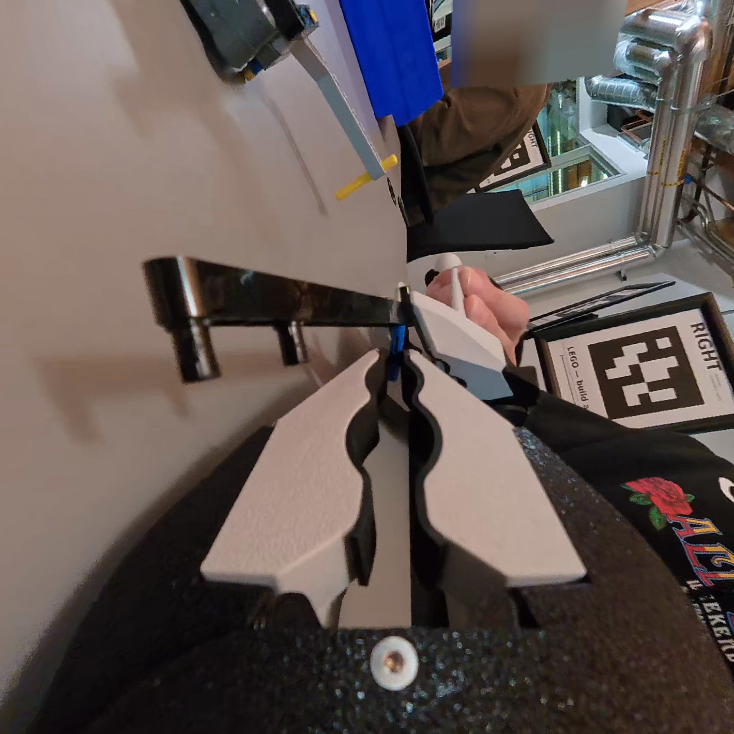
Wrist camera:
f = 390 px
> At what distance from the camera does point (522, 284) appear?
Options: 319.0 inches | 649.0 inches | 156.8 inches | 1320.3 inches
156.8 inches
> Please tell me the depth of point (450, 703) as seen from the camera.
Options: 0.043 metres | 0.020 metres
0.043 metres
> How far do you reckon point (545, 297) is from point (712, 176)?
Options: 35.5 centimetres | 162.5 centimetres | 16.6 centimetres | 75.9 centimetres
162.5 centimetres
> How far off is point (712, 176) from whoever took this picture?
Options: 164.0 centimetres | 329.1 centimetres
329.1 centimetres
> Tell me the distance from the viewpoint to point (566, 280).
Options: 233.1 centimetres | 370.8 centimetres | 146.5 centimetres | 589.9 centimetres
370.8 centimetres
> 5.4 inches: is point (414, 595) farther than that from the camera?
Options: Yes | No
Yes
